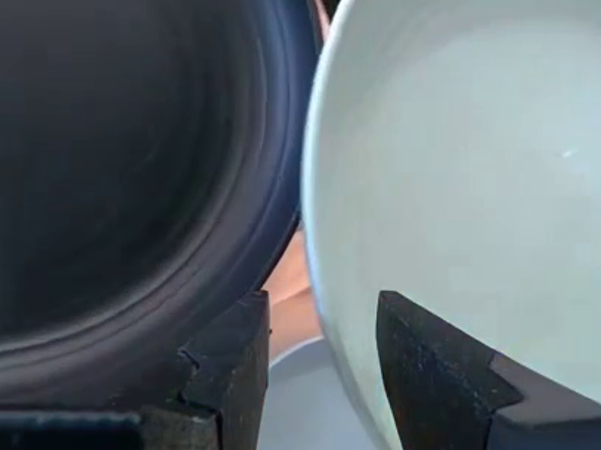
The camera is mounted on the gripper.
How far does the surface at (424,182) lie from the point of view of this shot? No need to be exact. -> 0.15m
Of the surface at (473,424) and the surface at (465,9), which is a longer way from the camera? -> the surface at (465,9)
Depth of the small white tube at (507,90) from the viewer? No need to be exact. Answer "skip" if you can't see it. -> skip
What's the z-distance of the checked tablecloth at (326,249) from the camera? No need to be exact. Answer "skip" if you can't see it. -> skip
Please estimate how far the black plate at (34,154) lies from the surface at (378,111). No need to be exact. Answer "skip" if you can't see it. -> 0.10m
